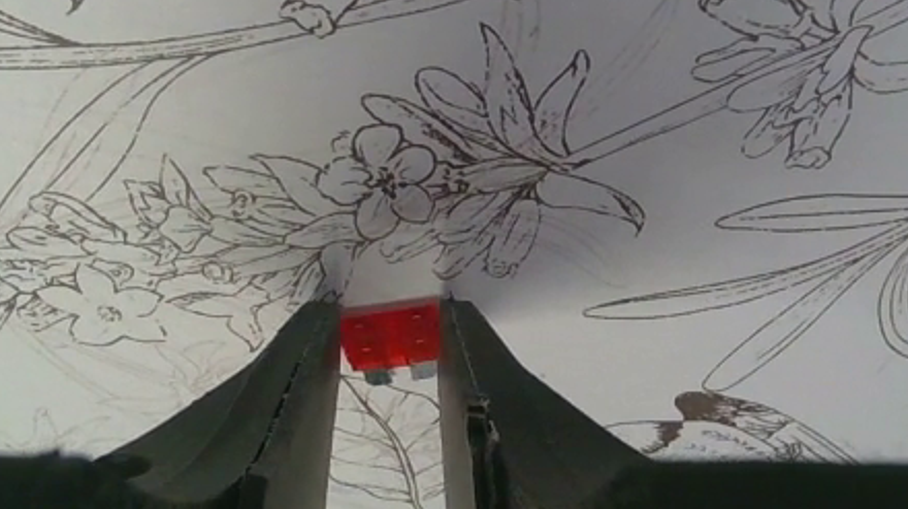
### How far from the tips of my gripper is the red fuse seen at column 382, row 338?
6 millimeters.

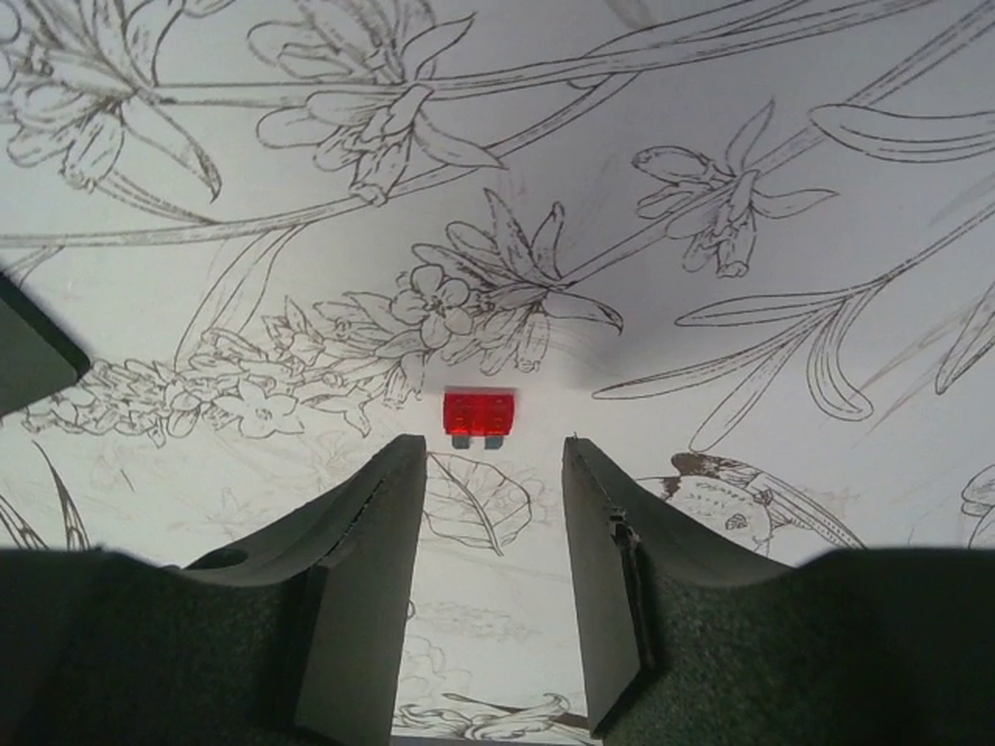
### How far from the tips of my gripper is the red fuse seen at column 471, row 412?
17 millimeters.

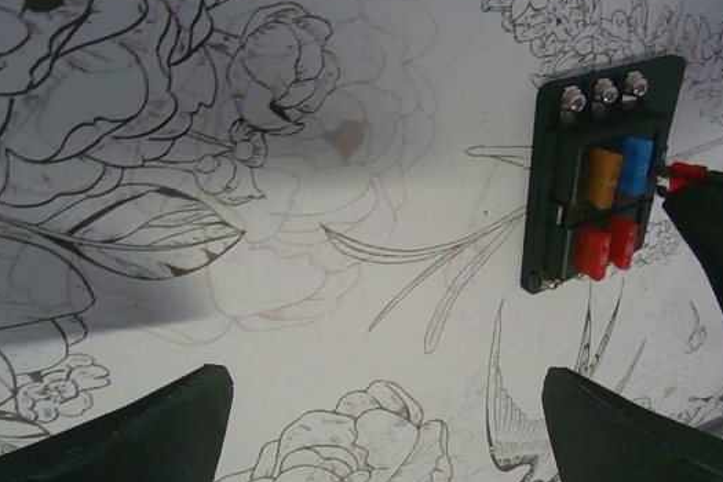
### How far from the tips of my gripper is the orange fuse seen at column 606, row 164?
110 millimeters.

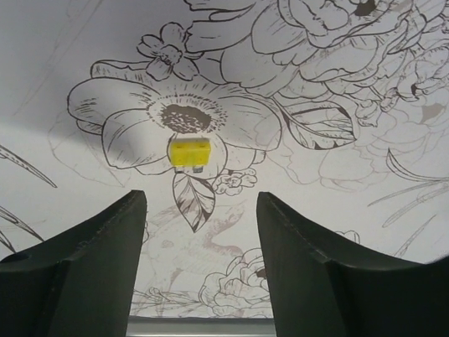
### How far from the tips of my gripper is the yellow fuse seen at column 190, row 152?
22 millimeters.

